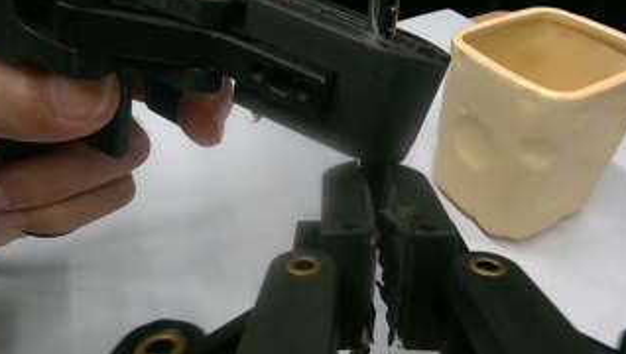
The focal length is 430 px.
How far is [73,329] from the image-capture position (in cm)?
24.7

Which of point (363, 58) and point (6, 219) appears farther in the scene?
point (6, 219)

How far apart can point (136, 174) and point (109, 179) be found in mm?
201

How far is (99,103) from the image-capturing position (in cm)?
10.2

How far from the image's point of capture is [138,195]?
0.322 m

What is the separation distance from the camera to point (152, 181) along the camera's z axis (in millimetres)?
333

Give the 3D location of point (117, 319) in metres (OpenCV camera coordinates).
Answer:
(-0.113, 0.083, 0.250)

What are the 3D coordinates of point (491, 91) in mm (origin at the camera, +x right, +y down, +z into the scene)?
(90, -43, 212)

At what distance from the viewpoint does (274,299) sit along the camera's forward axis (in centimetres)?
6.5

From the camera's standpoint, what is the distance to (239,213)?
0.992 feet

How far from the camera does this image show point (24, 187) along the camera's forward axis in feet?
0.446

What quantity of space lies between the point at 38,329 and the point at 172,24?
235mm

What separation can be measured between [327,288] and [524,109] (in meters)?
0.171

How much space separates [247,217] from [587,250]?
0.219 metres

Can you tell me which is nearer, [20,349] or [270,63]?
[270,63]

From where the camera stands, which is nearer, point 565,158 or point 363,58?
point 363,58

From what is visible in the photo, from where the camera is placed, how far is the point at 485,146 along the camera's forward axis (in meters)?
0.231
